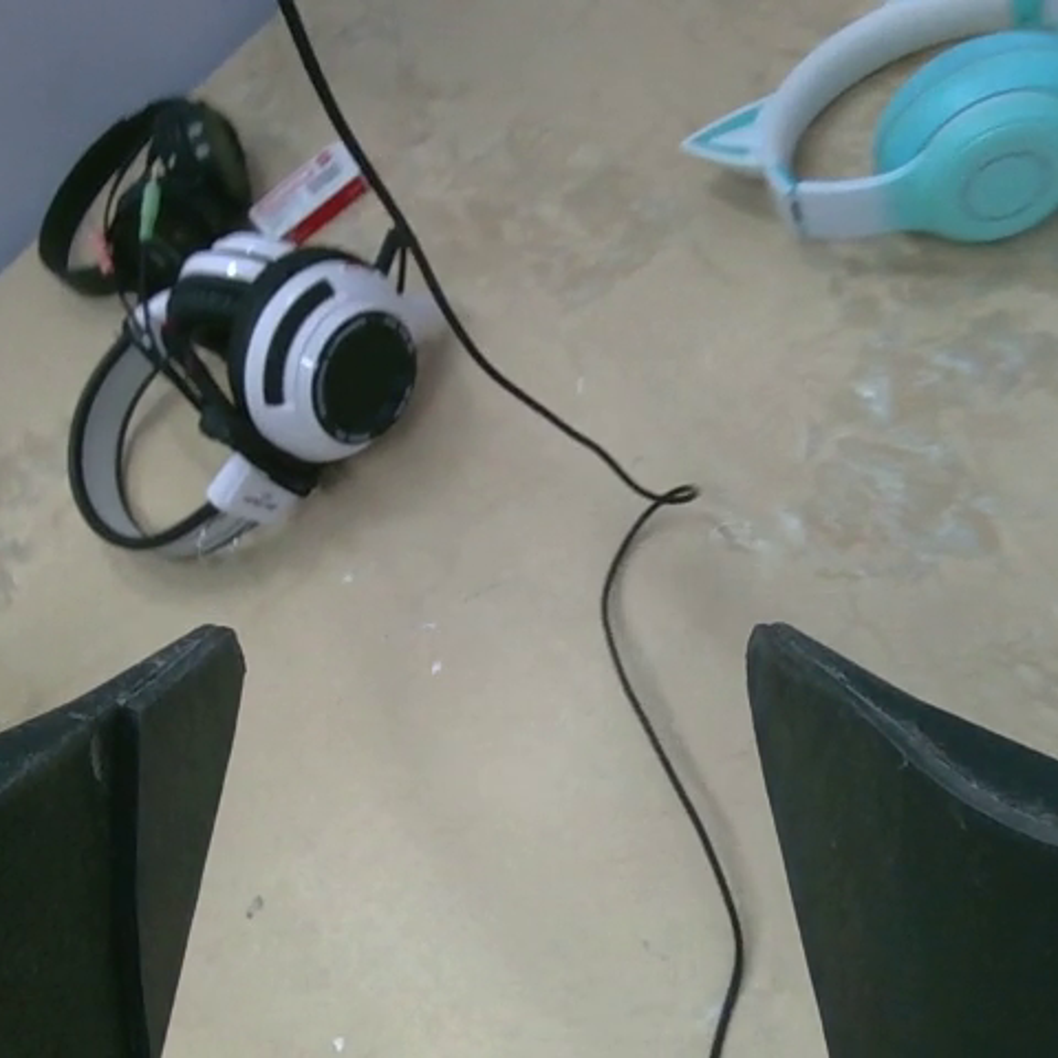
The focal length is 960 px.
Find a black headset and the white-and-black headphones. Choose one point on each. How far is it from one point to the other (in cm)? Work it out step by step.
Black headset: at (190, 192), depth ≈ 56.2 cm
White-and-black headphones: at (294, 309), depth ≈ 43.4 cm
Offset across the image ≈ 13.5 cm
Depth offset = 56.2 - 43.4 = 12.8 cm
Straight-line distance = √(offset across the image² + depth offset²) = √(13.5² + 12.8²) = 18.6 cm
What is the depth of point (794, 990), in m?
0.353
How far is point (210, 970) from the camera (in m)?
0.436
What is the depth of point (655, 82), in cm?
54.2
